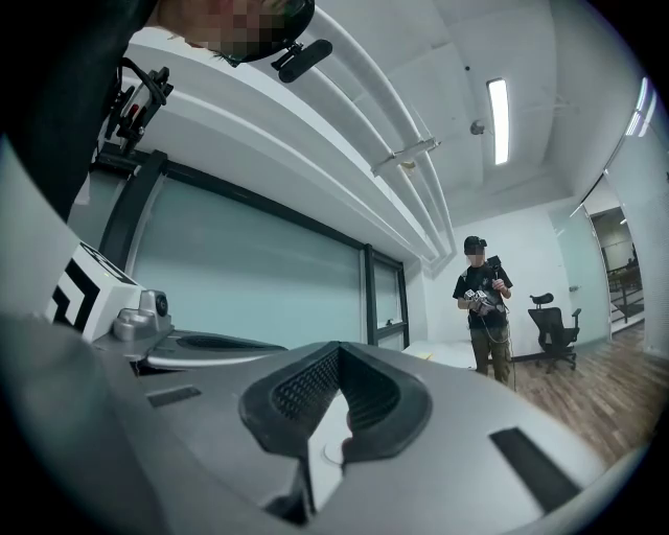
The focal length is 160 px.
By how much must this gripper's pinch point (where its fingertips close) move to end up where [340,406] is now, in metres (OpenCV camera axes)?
(0.021, 0.509, 0.400)

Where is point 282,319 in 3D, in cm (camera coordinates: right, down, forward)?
(-31.6, 31.7, 87.9)

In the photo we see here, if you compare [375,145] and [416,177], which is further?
[416,177]

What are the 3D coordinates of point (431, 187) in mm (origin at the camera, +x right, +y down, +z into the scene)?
(723, -597, 1044)

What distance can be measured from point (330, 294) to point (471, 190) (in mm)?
3463

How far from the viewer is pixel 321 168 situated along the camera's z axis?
0.88m

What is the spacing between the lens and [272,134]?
0.64 meters

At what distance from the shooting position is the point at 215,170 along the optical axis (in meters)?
0.60

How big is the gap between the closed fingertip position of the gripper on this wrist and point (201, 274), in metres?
0.80

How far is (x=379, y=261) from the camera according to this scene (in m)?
1.75

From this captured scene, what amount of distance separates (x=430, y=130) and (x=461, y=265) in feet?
7.43

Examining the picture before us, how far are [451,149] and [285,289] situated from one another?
2971 millimetres

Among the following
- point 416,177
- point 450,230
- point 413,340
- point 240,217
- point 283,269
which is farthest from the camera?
point 416,177

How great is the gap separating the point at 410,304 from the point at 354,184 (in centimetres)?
172.4

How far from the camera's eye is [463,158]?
1.91 m

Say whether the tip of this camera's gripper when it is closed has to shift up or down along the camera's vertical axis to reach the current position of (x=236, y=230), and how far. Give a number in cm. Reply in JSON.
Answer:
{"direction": "up", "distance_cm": 24.1}

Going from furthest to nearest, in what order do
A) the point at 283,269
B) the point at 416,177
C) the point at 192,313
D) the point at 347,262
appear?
1. the point at 416,177
2. the point at 347,262
3. the point at 283,269
4. the point at 192,313

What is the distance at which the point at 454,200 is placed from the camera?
2.68 meters

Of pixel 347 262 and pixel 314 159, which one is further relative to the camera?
pixel 347 262

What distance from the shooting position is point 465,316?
2.22 metres

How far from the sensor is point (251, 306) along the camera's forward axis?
759 mm

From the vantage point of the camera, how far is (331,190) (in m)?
0.86

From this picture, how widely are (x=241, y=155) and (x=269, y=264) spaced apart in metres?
0.58

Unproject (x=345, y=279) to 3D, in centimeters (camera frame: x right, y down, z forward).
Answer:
(7.5, 12.2, 135.3)

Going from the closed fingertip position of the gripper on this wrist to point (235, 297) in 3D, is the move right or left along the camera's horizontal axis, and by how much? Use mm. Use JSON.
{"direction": "left", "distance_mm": 498}

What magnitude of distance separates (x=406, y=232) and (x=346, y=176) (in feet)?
3.64

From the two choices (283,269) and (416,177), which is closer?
(283,269)
